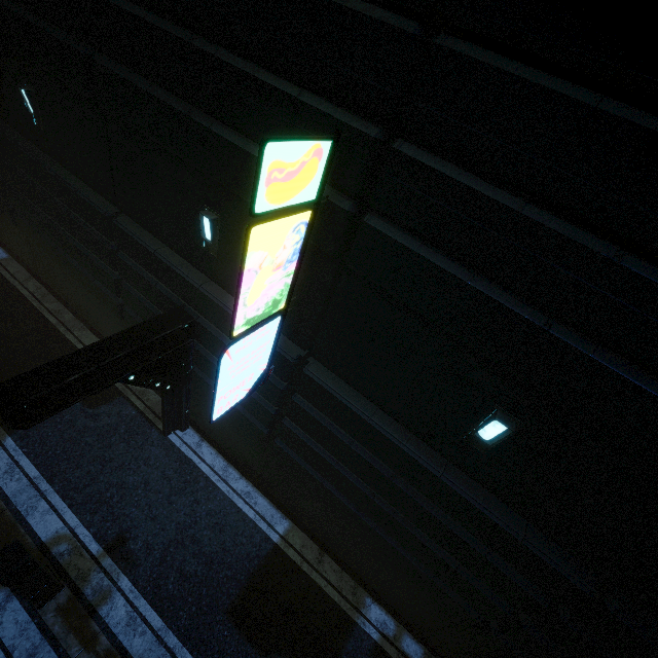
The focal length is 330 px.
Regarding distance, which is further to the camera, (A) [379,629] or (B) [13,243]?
(B) [13,243]

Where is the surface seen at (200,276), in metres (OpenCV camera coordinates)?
(-2.86, -1.18, 7.34)

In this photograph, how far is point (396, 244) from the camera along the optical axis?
14.0ft

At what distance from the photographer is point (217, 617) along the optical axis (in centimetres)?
784

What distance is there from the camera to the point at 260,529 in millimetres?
9406

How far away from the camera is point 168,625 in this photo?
749cm

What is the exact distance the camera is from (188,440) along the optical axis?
1057 centimetres

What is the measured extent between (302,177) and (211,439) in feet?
31.3

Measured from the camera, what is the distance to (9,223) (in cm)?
1255

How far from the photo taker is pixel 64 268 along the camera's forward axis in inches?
430

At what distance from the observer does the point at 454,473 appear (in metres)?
5.69

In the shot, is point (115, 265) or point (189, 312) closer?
point (189, 312)

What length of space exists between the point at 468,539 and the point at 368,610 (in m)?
4.96

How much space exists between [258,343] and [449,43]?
4467 millimetres

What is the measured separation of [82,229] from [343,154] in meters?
8.43

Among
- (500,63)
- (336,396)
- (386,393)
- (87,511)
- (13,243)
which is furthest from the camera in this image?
(13,243)

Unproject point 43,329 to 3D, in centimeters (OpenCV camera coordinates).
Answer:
(-1022, 2, 1178)

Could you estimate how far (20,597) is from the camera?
280 inches

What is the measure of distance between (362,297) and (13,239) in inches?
612

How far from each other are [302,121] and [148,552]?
10161 millimetres

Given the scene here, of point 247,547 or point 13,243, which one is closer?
point 247,547

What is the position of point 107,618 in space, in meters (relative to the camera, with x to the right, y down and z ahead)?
(-4.92, 6.43, 7.30)

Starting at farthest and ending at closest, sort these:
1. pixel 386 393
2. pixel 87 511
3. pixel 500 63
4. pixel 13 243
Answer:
1. pixel 13 243
2. pixel 87 511
3. pixel 386 393
4. pixel 500 63
